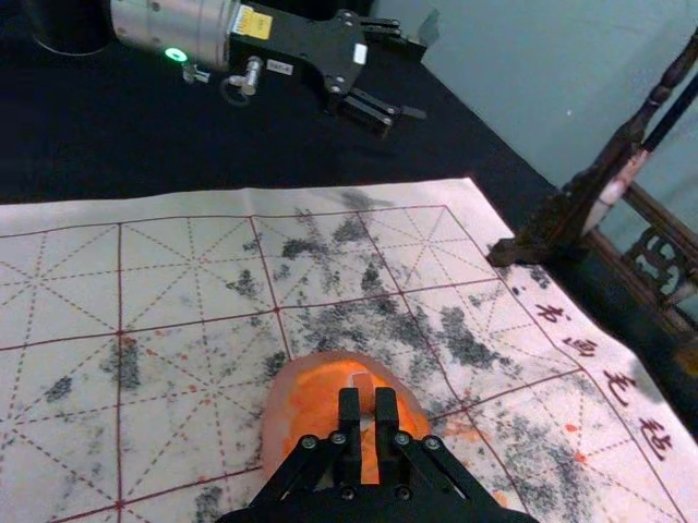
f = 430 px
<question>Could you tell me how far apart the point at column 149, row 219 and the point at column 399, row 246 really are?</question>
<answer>8.1 in.</answer>
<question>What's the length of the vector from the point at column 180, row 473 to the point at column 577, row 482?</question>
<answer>8.7 in.</answer>
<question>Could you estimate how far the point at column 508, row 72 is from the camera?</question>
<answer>21.8 in.</answer>
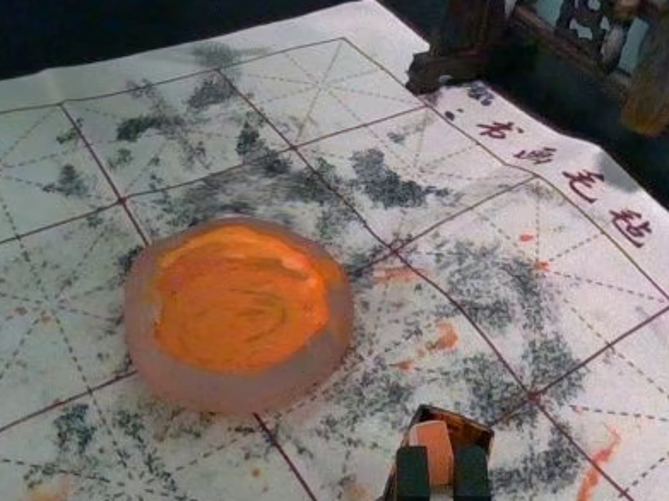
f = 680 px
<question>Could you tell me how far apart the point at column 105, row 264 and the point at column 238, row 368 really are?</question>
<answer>3.8 in.</answer>
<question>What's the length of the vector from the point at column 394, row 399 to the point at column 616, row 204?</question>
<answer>6.9 in.</answer>
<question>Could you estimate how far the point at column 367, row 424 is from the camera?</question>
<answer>10.3 in.</answer>
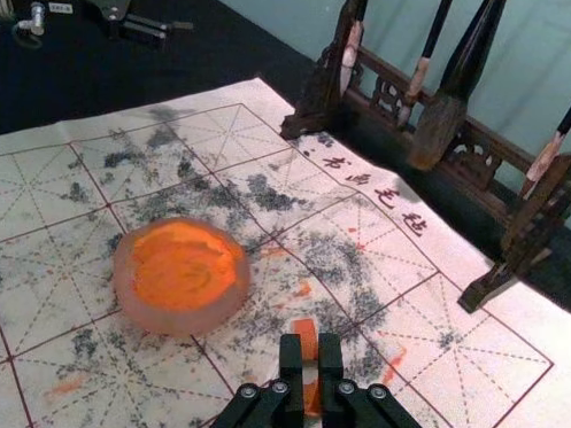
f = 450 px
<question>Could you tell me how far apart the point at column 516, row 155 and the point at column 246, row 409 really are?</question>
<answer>11.0 in.</answer>
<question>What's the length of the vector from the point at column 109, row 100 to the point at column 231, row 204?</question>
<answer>8.3 in.</answer>
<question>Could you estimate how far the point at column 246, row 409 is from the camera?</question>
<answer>5.0 in.</answer>
